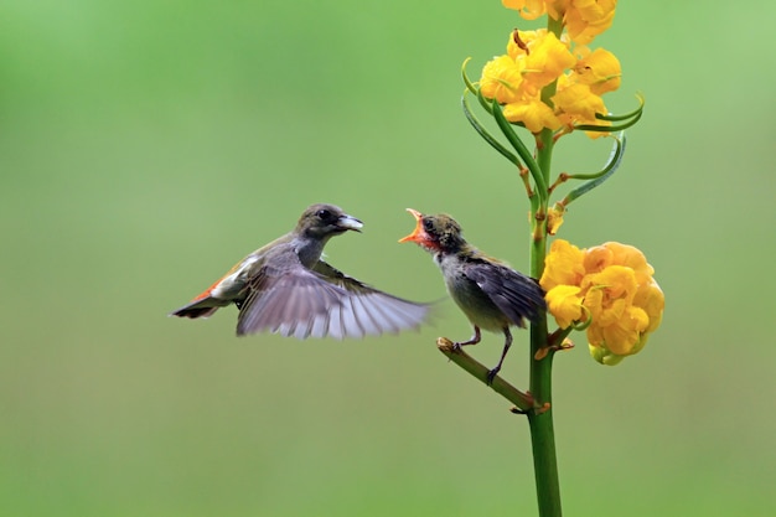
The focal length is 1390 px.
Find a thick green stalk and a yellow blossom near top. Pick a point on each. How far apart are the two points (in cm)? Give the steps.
Thick green stalk: pixel (536, 346), depth ~ 55.7 cm
Yellow blossom near top: pixel (544, 71), depth ~ 54.2 cm
Offset across the image ~ 10.8 cm
Depth offset = 55.7 - 54.2 = 1.5 cm
Distance = sqrt(offset across the image**2 + depth offset**2) = sqrt(10.8**2 + 1.5**2) = 10.9 cm
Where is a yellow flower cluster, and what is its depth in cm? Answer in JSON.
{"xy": [604, 296], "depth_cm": 55.1}
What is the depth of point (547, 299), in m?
0.540
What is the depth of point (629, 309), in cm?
55.5
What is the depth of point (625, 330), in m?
0.557
